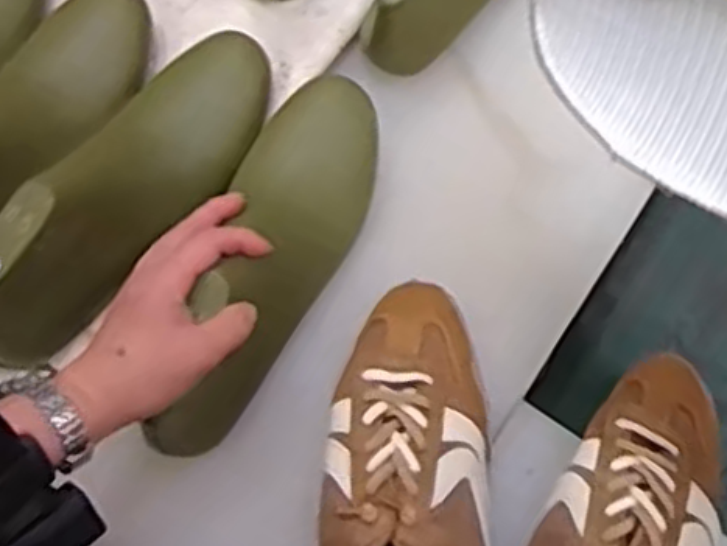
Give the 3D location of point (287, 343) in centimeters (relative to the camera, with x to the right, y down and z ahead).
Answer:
(-4.7, 4.3, 62.7)

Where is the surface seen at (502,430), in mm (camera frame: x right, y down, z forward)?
(86, 96, 614)

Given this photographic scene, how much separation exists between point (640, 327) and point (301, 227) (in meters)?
0.24

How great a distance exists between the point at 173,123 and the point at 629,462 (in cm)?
34.8

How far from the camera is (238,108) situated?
661mm

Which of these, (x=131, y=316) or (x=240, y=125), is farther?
(x=240, y=125)

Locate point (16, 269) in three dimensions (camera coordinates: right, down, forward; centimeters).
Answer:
(-19.4, -0.2, 56.8)

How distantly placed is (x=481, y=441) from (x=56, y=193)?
11.03 inches

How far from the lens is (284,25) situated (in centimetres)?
69.8

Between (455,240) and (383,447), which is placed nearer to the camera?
(383,447)

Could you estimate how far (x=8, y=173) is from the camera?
0.61 metres

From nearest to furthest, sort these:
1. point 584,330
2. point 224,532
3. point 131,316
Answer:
point 131,316 → point 224,532 → point 584,330

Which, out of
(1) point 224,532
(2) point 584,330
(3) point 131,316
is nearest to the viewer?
(3) point 131,316

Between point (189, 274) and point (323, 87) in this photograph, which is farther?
point (323, 87)

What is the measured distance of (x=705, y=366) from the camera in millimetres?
670

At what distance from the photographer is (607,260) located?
0.65 metres

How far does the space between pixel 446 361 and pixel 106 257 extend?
8.46 inches

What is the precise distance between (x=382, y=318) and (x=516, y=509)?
139mm

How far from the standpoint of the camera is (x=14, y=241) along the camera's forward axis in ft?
1.85

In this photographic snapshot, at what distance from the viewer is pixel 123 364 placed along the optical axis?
51.1 centimetres

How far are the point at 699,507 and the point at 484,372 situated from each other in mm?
149

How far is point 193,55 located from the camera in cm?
66.0

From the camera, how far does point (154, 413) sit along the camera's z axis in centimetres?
52.6
